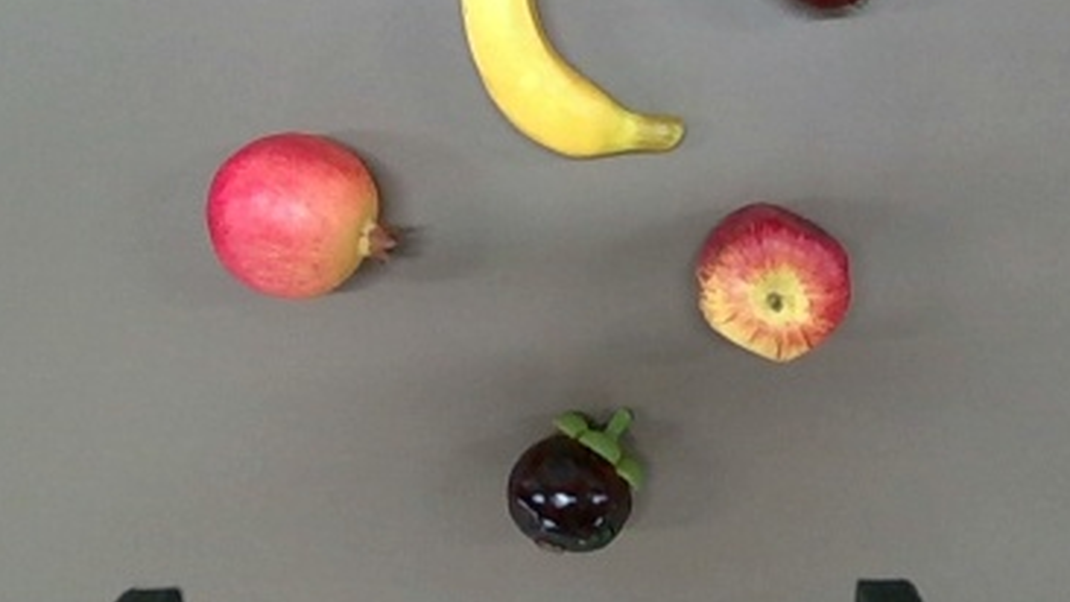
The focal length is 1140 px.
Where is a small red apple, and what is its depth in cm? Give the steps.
Pixel: (770, 270)
Endpoints: (702, 247), (844, 318)
Size in pixels = √((844 − 702)² + (318 − 247)²) = 159 px
Actual size ≈ 7.1 cm
Depth = focal length × actual size ÷ size in pixels = 1140 × 7.1 ÷ 159 = 50.9 cm
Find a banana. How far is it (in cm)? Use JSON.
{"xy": [542, 94], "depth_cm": 52.6}
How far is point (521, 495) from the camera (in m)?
0.544
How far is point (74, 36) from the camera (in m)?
0.561
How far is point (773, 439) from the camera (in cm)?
58.4
